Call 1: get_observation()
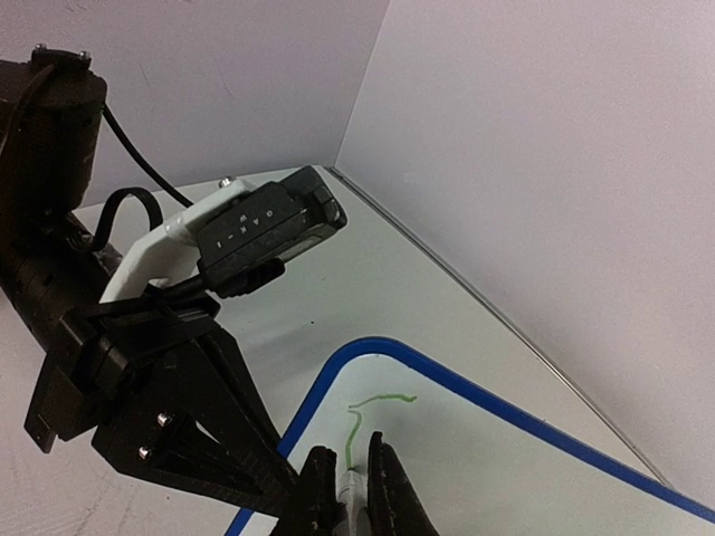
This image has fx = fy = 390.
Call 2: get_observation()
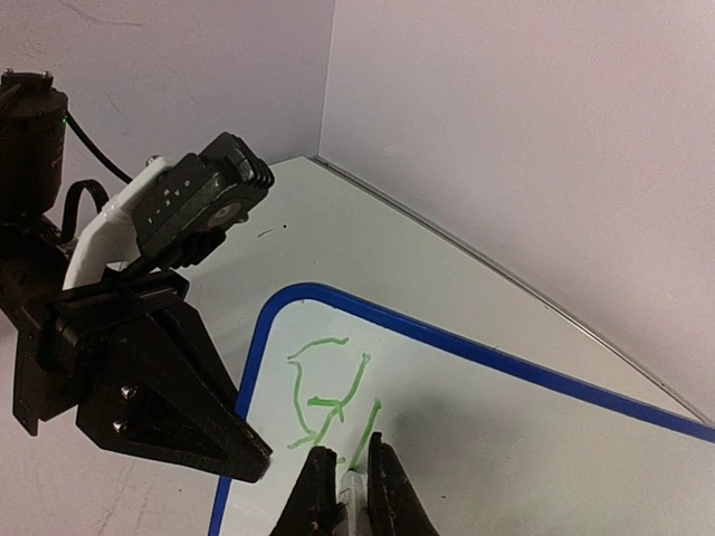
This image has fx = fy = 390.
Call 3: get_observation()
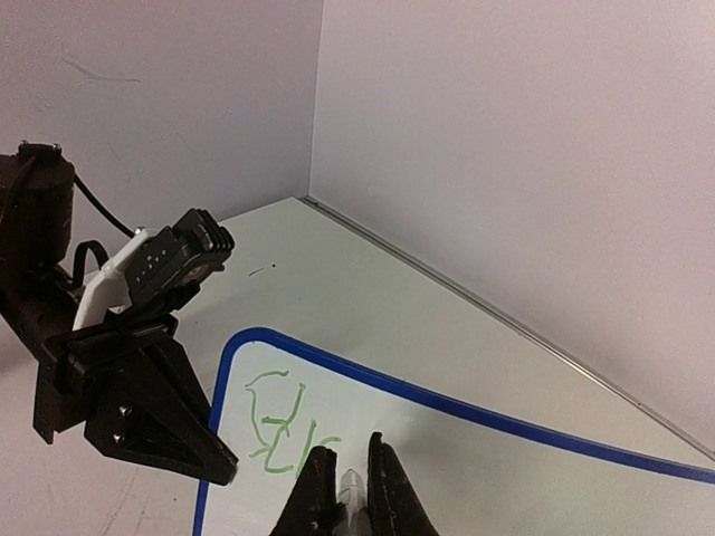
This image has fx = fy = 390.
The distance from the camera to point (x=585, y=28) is 304 millimeters.
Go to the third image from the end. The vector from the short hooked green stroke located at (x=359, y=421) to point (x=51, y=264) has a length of 147 millimeters.
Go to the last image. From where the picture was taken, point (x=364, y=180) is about 636 millimeters away.
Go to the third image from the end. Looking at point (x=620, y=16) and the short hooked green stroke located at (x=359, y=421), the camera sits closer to the short hooked green stroke located at (x=359, y=421).
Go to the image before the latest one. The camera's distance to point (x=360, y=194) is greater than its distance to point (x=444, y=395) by 461 millimeters.
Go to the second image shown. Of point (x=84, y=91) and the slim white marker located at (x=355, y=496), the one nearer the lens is the slim white marker located at (x=355, y=496).
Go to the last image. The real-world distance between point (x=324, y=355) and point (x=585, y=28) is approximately 421 millimeters.
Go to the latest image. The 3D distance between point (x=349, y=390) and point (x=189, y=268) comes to 89 millimeters.
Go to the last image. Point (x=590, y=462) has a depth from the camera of 129 millimeters.
